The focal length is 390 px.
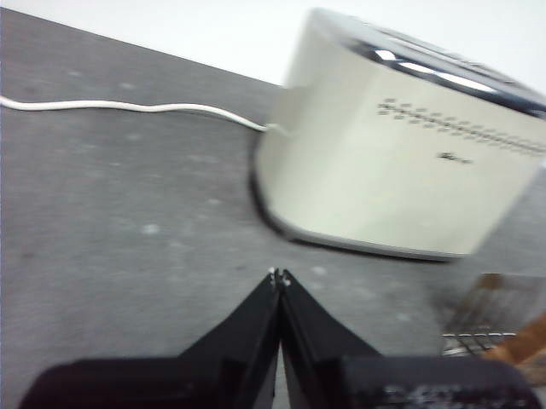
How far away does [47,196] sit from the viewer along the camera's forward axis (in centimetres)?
30.0

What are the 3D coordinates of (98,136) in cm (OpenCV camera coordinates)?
(-18.3, -6.9, 39.4)

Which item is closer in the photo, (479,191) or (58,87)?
(479,191)

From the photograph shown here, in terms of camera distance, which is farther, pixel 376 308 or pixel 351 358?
pixel 376 308

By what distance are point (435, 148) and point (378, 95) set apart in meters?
0.071

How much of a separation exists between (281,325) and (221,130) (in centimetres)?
42.1

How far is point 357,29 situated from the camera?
30.7cm

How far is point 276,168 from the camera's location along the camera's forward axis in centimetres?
33.7

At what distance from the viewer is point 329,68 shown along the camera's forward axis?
0.277 m

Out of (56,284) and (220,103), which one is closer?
(56,284)

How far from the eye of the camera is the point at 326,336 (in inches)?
3.42

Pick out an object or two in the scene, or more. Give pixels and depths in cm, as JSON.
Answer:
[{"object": "toaster", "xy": [384, 162], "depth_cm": 30.5}, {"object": "rack", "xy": [487, 319], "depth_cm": 36.3}]

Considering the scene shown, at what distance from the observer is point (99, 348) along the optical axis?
0.218 meters

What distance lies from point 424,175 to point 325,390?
28.3cm

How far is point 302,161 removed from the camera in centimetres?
31.1

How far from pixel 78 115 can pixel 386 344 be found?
1.237 ft

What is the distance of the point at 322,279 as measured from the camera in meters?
0.330

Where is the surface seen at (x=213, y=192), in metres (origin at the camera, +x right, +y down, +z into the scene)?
(-0.065, -0.012, 0.381)
